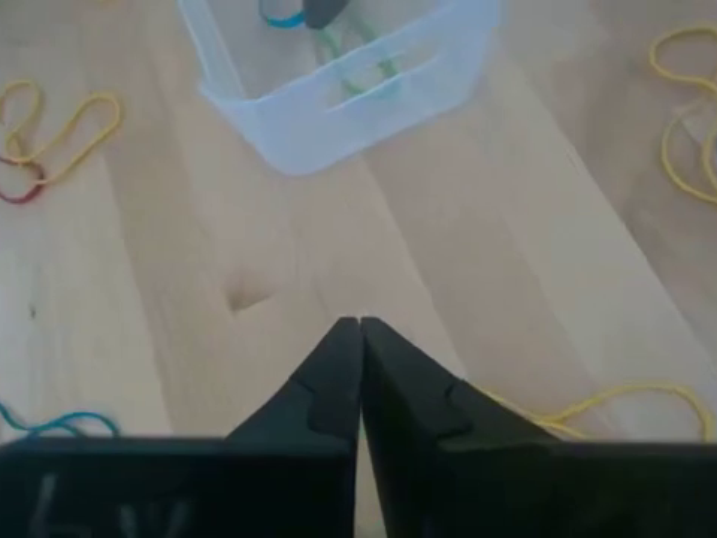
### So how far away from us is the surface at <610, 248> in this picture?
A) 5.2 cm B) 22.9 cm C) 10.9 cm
B)

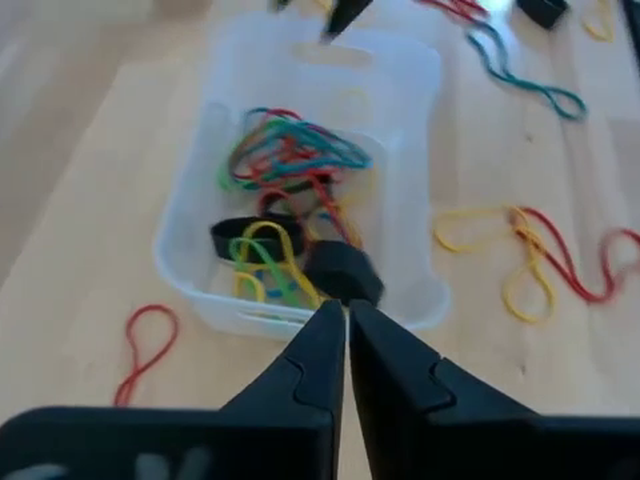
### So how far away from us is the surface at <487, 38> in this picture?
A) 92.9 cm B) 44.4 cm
B)

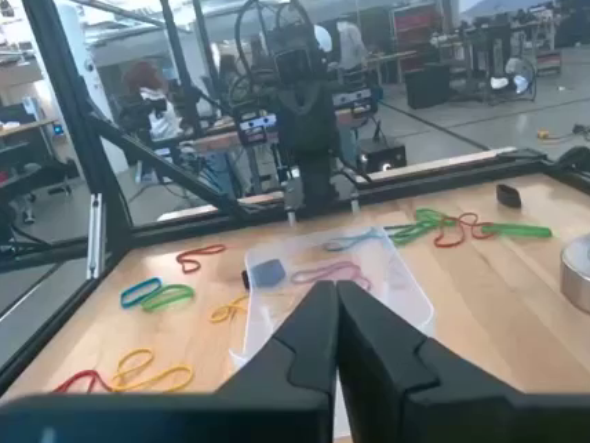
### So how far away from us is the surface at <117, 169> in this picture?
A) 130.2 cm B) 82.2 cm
B)

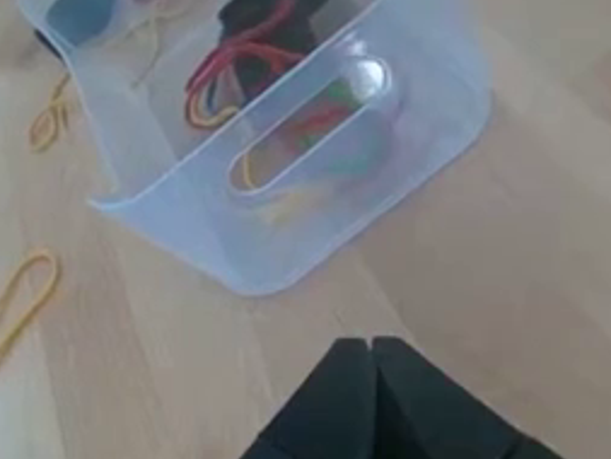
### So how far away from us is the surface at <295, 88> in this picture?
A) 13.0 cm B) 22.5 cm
B)

